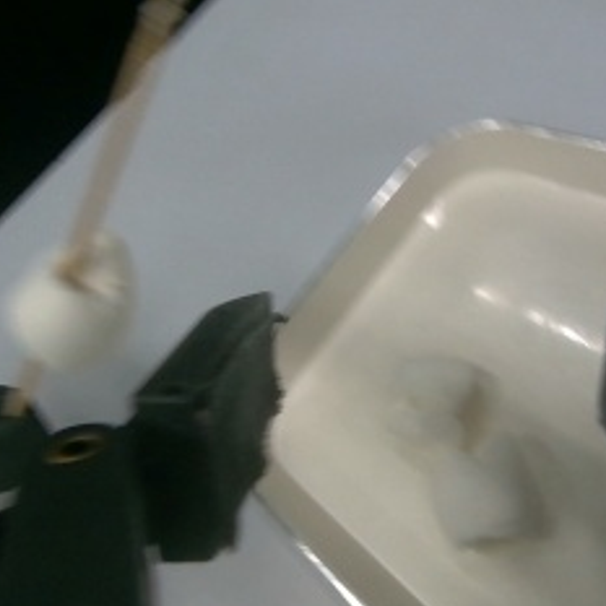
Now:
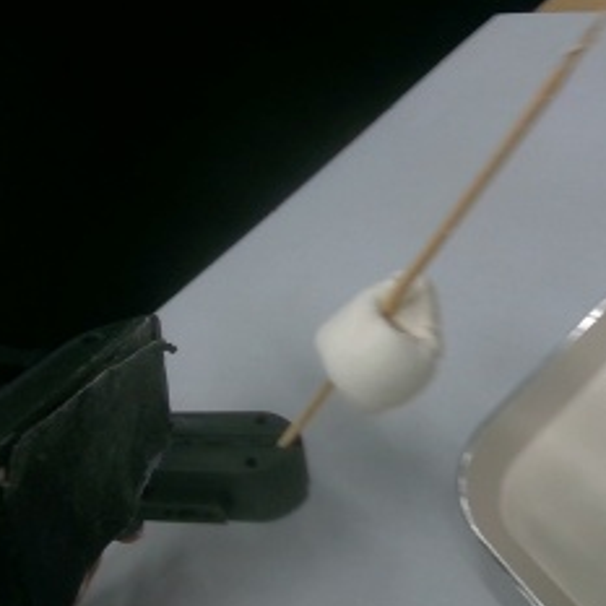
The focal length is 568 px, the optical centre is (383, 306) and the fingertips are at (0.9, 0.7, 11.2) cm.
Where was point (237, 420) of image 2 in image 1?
out of view
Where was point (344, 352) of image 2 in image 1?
[32, 320]
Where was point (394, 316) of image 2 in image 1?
[78, 277]
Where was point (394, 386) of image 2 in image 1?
[88, 343]
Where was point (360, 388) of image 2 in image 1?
[49, 352]
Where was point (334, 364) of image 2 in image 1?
[27, 333]
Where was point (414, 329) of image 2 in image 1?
[99, 286]
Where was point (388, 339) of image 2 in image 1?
[70, 301]
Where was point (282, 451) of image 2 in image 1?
[13, 419]
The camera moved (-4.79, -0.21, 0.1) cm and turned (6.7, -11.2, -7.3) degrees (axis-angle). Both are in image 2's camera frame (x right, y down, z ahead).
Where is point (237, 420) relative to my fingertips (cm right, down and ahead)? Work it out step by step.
Same point in image 1: out of view, so can't triangulate
Estimated depth ≈ 19.8 cm
Right of the camera = (x − centre x) × depth ÷ focal length = (237 − 383) × 19.8 ÷ 568 = -5.1 cm
Down from the camera = (y − centre y) × depth ÷ focal length = (420 − 306) × 19.8 ÷ 568 = 4.0 cm
From the fingertips = (right, down, depth) − fingertips = (-5.1, 4.0, 19.8) − (0.9, 0.7, 11.2) = (-6.0, 3.3, 8.6) cm
Between the fingers? no
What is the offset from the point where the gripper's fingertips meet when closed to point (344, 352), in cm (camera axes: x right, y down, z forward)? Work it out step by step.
Same point in image 1: (32, 320)
Lens distortion: small
With the camera's turn undone = (32, 320) rotated by (-6.7, 11.2, 7.3) degrees = (166, 348)
Shift in x = 166 − 344 = -178 px
Pixels from centre = 166 − 383 = -217 px
Depth = (focal length × move right − pixels from centre × move ahead) ÷ shift = (568 × (-4.79) − (-217) × 0.1) ÷ (-178) = (-2720.72 − (-21.7)) ÷ (-178) = -2699.02 ÷ (-178) = 15.2 cm
Right of the camera = (x − centre x) × depth ÷ focal length = (344 − 383) × 15.2 ÷ 568 = -1.0 cm
Down from the camera = (y − centre y) × depth ÷ focal length = (352 − 306) × 15.2 ÷ 568 = 1.2 cm
From the fingertips = (right, down, depth) − fingertips = (-1.0, 1.2, 15.2) − (0.9, 0.7, 11.2) = (-1.9, 0.5, 4.0) cm
Between the fingers? no
